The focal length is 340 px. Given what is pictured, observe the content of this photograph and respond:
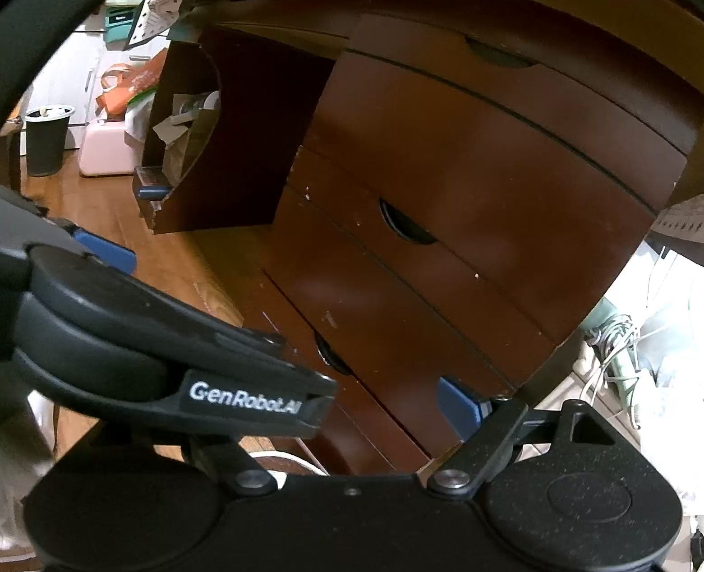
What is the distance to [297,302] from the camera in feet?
1.433

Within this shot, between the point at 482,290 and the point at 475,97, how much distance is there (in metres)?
0.169

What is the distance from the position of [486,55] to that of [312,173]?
23.7cm

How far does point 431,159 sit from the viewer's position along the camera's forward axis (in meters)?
0.283

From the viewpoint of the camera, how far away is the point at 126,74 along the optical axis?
85.5 centimetres

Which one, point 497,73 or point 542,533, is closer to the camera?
point 542,533

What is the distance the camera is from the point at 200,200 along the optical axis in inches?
35.00

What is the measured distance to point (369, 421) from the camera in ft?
1.263

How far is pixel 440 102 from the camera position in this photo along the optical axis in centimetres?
26.4

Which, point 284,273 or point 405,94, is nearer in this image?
point 405,94

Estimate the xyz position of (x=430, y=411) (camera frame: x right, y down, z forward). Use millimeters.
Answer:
(80, 128, 324)

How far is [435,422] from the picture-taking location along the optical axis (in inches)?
12.63

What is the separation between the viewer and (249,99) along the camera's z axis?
2.580 ft

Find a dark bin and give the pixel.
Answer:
(48, 140)

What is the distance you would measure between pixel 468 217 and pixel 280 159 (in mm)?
861

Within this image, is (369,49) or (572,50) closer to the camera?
(572,50)

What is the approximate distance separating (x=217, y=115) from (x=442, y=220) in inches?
32.31

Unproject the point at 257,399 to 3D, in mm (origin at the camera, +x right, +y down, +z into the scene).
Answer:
(-21, 24, 68)
